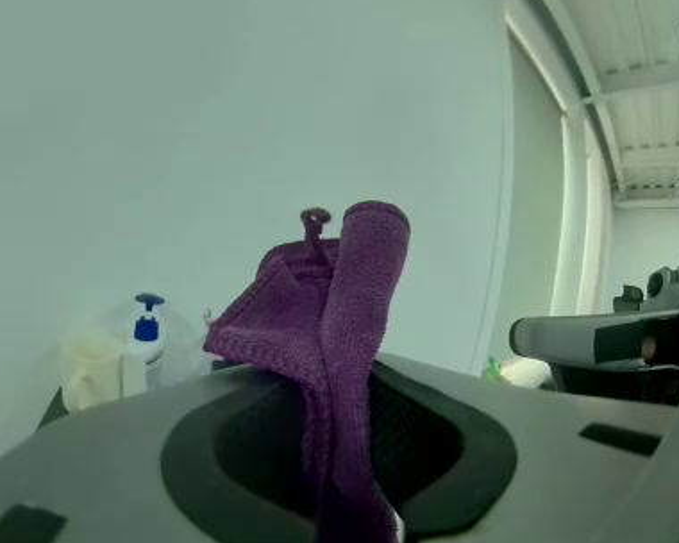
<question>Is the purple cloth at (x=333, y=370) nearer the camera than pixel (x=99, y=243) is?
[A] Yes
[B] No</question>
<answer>A</answer>
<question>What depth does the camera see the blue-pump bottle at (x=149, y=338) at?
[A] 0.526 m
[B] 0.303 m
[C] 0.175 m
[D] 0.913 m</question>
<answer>B</answer>
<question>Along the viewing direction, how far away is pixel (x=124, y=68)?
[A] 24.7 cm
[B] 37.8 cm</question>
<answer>A</answer>
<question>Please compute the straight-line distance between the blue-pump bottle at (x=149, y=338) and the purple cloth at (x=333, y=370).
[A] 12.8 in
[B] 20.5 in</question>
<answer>A</answer>
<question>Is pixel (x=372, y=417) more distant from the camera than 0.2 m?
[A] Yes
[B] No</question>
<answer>B</answer>
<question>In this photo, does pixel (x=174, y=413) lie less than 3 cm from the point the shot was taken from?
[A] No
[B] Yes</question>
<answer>A</answer>
